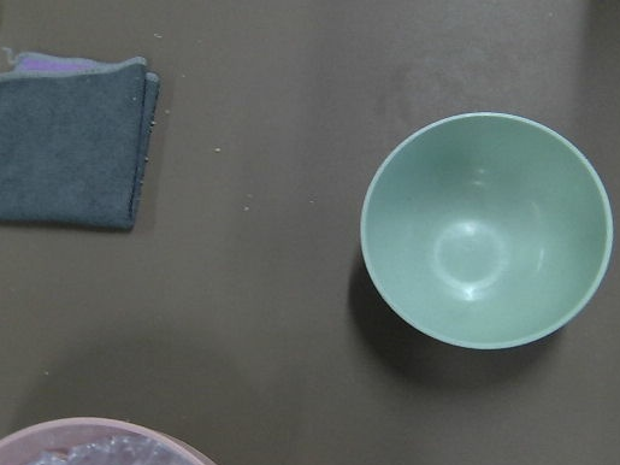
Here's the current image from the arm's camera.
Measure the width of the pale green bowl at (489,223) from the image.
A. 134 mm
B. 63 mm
A.
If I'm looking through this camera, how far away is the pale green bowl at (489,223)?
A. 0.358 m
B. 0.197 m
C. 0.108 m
A.
